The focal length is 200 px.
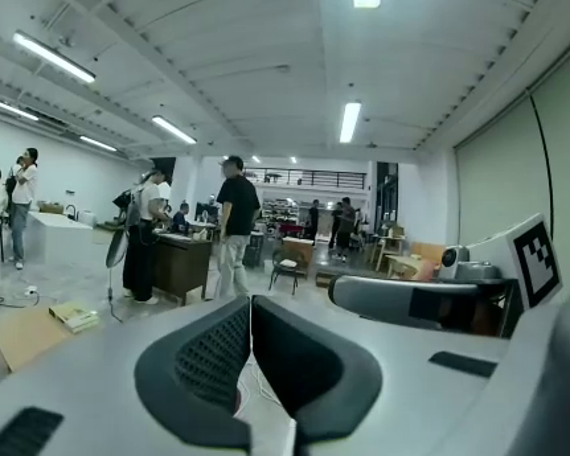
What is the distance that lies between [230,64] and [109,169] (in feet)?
18.315

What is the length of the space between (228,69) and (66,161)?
552.2cm

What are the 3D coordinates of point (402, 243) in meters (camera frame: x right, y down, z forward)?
(2.808, 0.430, 4.609)

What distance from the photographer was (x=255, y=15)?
4.097 ft

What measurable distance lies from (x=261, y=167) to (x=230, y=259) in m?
3.621

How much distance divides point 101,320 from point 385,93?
14.185 ft

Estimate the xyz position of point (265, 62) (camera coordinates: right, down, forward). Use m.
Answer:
(-0.174, -2.023, 1.952)

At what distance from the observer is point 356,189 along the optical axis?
555.3 centimetres

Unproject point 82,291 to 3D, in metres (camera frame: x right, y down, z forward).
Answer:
(-2.273, 0.852, 1.598)

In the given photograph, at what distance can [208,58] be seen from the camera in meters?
1.812

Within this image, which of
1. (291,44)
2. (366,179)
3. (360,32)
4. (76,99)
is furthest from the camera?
(366,179)

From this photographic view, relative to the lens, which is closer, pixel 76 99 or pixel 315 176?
pixel 76 99

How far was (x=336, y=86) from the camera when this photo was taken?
2.260m

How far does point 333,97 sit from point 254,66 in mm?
1213

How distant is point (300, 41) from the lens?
5.279ft

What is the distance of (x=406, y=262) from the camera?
291.9cm

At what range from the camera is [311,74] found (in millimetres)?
2157

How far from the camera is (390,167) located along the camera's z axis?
220.47 inches

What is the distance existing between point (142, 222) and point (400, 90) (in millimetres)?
3707

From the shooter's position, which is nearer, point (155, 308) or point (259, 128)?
point (155, 308)

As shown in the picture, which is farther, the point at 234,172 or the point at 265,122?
the point at 265,122

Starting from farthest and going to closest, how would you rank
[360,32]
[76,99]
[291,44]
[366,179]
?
1. [366,179]
2. [76,99]
3. [291,44]
4. [360,32]

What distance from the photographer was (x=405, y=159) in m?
4.298
